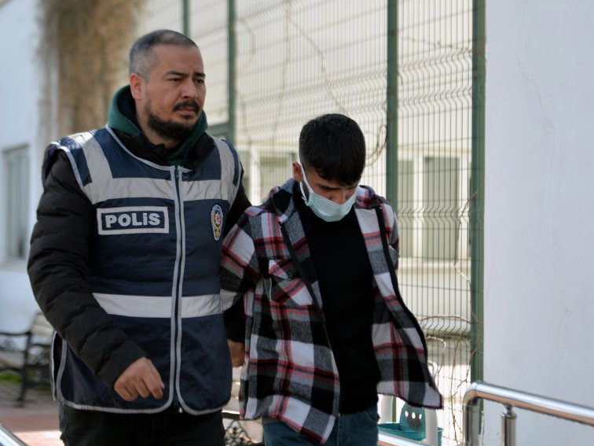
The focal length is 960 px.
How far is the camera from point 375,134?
5791 mm

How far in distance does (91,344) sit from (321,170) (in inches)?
28.0

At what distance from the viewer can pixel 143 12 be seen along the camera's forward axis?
10.1 meters

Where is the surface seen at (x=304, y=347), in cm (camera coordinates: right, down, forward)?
(2, 31, 241)

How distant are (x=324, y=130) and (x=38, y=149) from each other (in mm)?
9904

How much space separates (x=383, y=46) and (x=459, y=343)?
186cm

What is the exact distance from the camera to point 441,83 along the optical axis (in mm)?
5221

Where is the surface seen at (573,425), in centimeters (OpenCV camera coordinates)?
(126, 92, 432)

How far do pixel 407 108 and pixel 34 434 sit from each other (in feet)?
12.7

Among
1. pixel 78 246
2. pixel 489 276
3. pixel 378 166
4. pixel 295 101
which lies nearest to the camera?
pixel 78 246

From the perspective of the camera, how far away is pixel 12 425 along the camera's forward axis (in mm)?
7631

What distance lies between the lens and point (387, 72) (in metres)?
5.68

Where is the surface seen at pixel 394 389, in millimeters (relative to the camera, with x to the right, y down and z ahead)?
(256, 440, 2519)

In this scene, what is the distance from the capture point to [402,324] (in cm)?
249

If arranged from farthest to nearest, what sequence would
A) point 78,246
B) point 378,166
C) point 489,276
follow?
point 378,166, point 489,276, point 78,246

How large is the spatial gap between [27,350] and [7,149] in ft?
17.4

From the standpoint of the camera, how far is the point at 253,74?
24.8 ft

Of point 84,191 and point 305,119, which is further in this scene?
point 305,119

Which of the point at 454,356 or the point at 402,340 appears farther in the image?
the point at 454,356

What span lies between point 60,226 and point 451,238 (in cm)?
309

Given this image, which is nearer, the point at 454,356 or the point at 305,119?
the point at 454,356

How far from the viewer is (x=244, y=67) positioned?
7.70 meters

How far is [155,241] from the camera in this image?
2467 mm
